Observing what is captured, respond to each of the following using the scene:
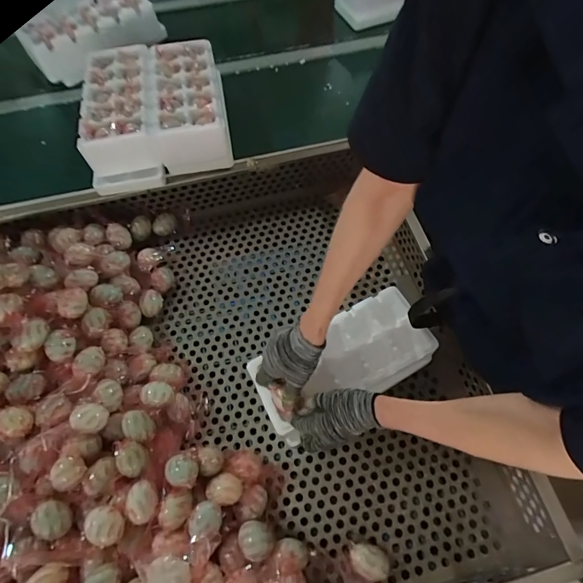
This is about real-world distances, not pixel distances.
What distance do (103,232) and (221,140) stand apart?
309 mm

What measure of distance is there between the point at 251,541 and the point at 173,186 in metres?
0.66

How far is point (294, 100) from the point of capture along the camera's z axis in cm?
106.0

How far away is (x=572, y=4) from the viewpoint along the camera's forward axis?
0.15 meters

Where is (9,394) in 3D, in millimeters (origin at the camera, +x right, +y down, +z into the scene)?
(-448, 164, 577)

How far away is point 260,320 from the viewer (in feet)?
2.52

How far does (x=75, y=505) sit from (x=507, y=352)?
625 millimetres

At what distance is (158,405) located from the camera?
0.62 m

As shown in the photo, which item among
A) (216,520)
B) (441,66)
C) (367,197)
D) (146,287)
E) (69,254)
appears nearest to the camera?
(441,66)

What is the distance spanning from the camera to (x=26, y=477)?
54.3 cm

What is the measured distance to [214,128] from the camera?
0.67m

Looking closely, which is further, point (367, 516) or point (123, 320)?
point (123, 320)

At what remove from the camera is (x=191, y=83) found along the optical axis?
0.76 meters

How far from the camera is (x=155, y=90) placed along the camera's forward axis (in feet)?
2.39

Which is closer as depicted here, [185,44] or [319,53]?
[185,44]

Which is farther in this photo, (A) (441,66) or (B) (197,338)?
(B) (197,338)

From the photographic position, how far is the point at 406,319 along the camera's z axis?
2.070 ft

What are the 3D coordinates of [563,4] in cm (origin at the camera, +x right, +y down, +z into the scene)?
(11.7, -12.4, 15.7)

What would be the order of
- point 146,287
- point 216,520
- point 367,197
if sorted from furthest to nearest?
1. point 146,287
2. point 216,520
3. point 367,197

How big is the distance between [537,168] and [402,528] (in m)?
0.59

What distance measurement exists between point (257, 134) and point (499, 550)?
1.11 m

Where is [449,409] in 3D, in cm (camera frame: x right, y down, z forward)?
(18.3, 13.6, 42.0)

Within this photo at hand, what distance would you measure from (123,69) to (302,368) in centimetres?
71.1
